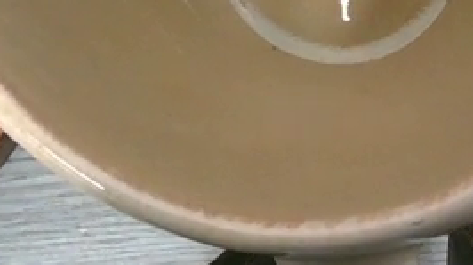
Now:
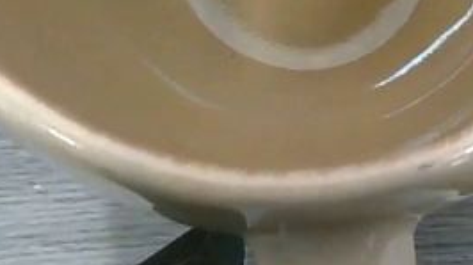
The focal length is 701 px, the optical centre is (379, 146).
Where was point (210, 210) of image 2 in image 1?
moved
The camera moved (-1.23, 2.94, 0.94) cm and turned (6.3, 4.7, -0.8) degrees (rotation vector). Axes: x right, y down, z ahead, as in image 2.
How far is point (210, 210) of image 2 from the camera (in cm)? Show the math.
In image 1: it moved, so can't triangulate
Estimated depth ≈ 6.8 cm
